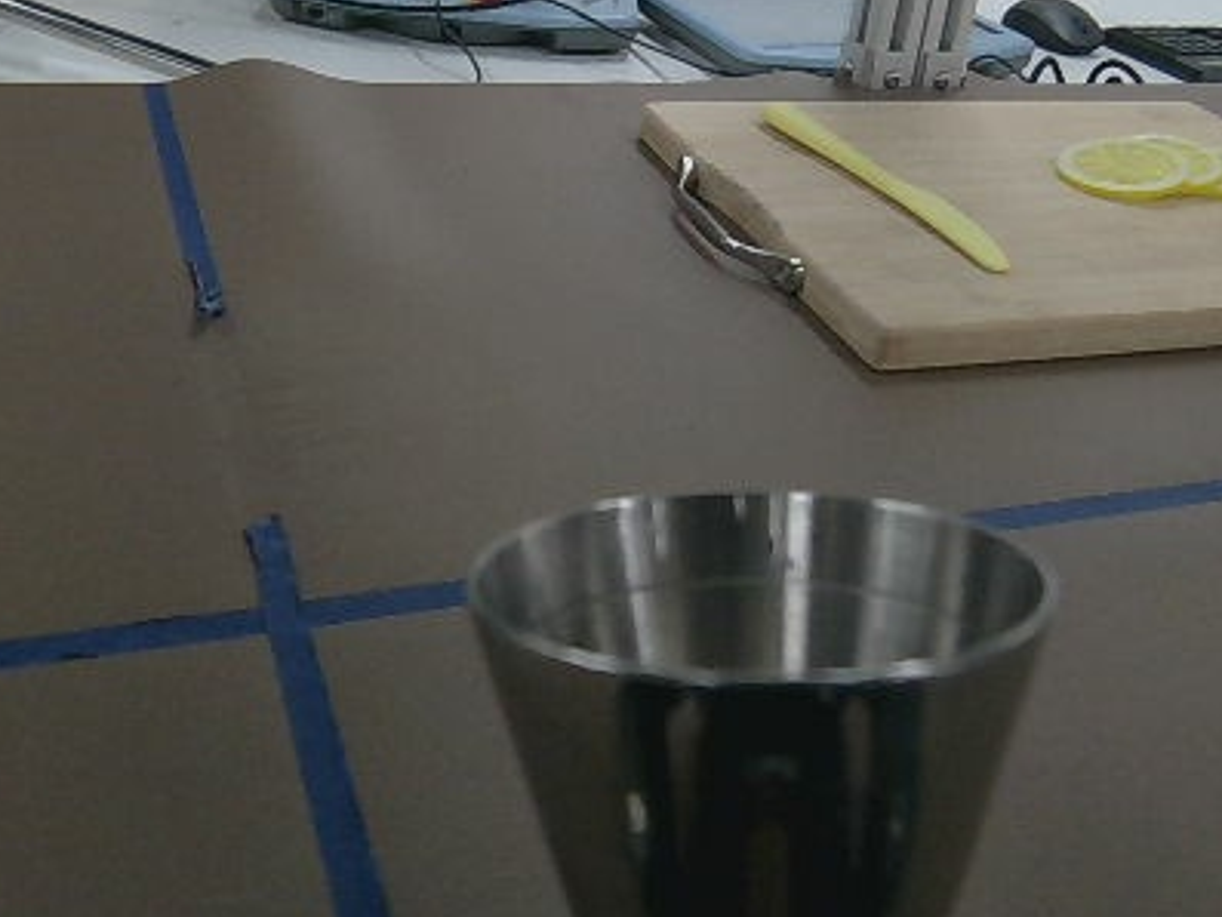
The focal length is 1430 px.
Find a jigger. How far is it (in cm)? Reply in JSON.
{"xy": [758, 758], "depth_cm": 16.2}
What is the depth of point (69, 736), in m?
0.299
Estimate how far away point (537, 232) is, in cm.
56.1
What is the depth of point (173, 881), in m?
0.270
